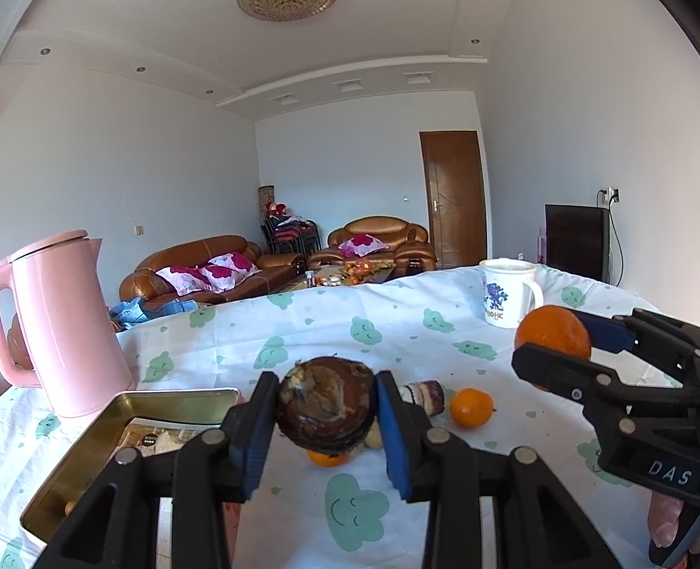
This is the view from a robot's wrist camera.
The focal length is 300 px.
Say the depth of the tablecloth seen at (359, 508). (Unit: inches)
Roughly 6.4 inches from the viewpoint.

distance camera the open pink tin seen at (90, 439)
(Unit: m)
Looks like 0.162 meters.

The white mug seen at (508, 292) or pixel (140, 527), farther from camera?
Looks like the white mug seen at (508, 292).

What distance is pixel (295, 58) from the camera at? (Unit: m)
Pixel (295, 58) sits about 2.773 meters away.

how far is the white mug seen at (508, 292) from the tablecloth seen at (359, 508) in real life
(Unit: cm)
It's about 36.9 centimeters.

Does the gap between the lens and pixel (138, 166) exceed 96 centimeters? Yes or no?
Yes.

